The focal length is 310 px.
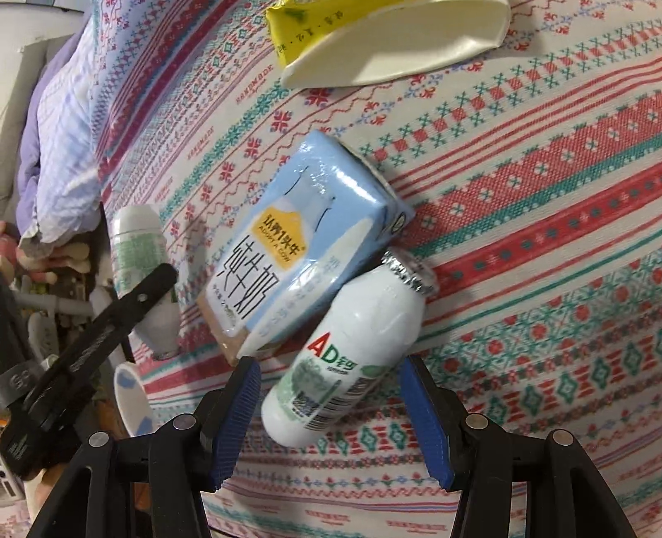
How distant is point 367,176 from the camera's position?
116 millimetres

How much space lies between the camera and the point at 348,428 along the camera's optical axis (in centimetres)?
16.0

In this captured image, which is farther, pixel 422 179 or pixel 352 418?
pixel 352 418

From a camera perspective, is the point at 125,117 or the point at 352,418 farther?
the point at 125,117

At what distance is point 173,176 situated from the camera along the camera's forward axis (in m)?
0.253

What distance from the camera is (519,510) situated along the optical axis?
0.109 meters

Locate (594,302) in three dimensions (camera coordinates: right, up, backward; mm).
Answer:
(109, -9, -95)

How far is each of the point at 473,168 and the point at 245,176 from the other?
144mm

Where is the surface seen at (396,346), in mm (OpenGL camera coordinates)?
(24, -25, -113)

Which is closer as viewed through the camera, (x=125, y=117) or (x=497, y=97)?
(x=497, y=97)

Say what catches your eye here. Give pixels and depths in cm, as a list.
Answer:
- blue milk carton [301,244]: 12.9 cm

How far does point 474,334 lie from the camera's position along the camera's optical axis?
0.412ft

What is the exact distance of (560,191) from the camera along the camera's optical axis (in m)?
0.100

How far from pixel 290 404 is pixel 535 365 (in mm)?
111

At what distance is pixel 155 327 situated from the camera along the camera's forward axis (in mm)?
188

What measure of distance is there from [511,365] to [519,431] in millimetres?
35

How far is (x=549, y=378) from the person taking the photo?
0.349 ft

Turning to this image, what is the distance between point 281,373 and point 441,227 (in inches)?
5.00
